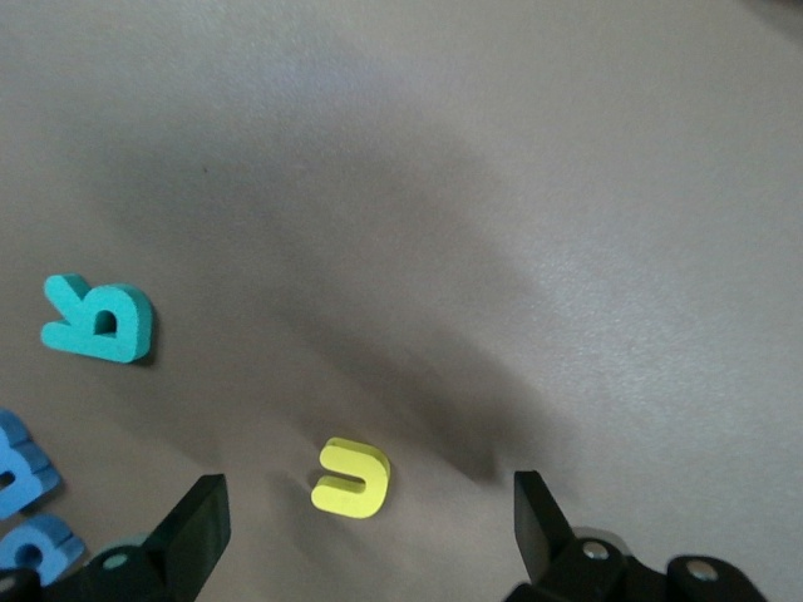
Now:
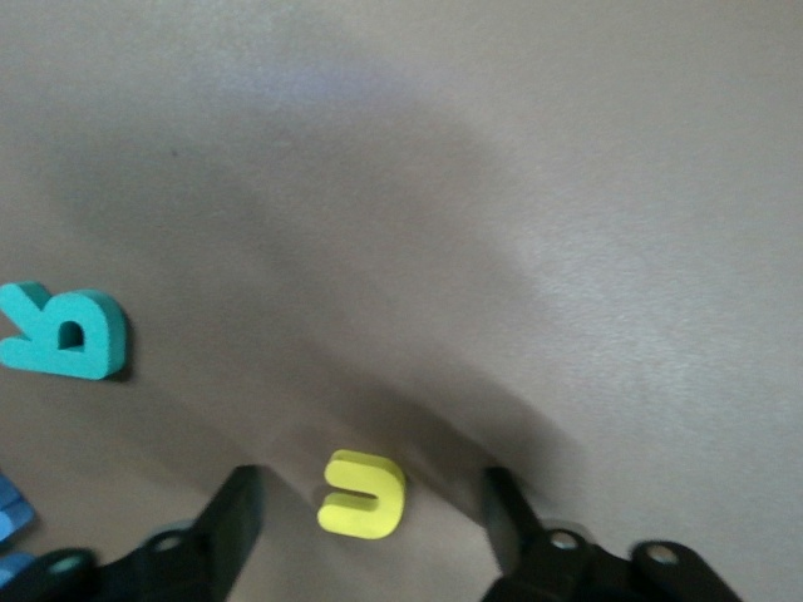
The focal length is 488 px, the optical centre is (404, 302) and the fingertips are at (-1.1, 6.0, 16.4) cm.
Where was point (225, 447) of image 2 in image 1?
[232, 429]
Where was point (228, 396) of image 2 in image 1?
[239, 384]
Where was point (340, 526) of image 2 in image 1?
[331, 505]
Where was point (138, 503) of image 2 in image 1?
[151, 477]
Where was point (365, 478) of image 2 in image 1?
[355, 463]
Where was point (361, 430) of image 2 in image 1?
[356, 419]
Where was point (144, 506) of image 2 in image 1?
[156, 479]
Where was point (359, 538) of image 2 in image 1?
[347, 517]
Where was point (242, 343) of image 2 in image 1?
[254, 337]
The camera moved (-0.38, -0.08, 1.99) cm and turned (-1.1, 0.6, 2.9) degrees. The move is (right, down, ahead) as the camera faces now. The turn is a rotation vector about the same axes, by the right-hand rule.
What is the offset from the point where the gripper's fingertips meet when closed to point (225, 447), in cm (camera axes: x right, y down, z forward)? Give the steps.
In image 1: (232, 429)
Lens distortion: small
Without the rotation = (232, 429) rotated by (1.1, -0.6, -2.9) degrees = (234, 428)
Parallax in y = 428 - 447 = -19 px
Pixels from centre = 428 - 302 = 126 px
Depth = (focal length × move down - pixels from centre × move ahead) / parallax = (488 × (-0.08) - 126 × 1.99) / (-19) = (-39.04 - 250.74) / (-19) = -289.78 / (-19) = 15.3 cm
Right of the camera = (x - centre x) × depth / focal length = (225 - 404) × 15.3 / 488 = -5.6 cm
Down from the camera = (y - centre y) × depth / focal length = (447 - 302) × 15.3 / 488 = 4.5 cm
Offset = (right, down, depth) - fingertips = (-5.6, 4.5, 15.3) - (-1.1, 6.0, 16.4) = (-4.5, -1.5, -1.1) cm
Between the fingers? maybe
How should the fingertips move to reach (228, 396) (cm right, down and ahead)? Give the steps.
In image 1: (239, 384)
Lens distortion: small
Without the rotation = (239, 384) rotated by (1.1, -0.6, -2.9) degrees = (238, 383)
Parallax in y = 383 - 396 = -13 px
Pixels from centre = 383 - 302 = 81 px
Depth = (focal length × move down - pixels from centre × move ahead) / parallax = (488 × (-0.08) - 81 × 1.99) / (-13) = (-39.04 - 161.19) / (-13) = -200.23 / (-13) = 15.4 cm
Right of the camera = (x - centre x) × depth / focal length = (228 - 404) × 15.4 / 488 = -5.6 cm
Down from the camera = (y - centre y) × depth / focal length = (396 - 302) × 15.4 / 488 = 3.0 cm
Offset = (right, down, depth) - fingertips = (-5.6, 3.0, 15.4) - (-1.1, 6.0, 16.4) = (-4.5, -3.0, -1.0) cm
Between the fingers? no
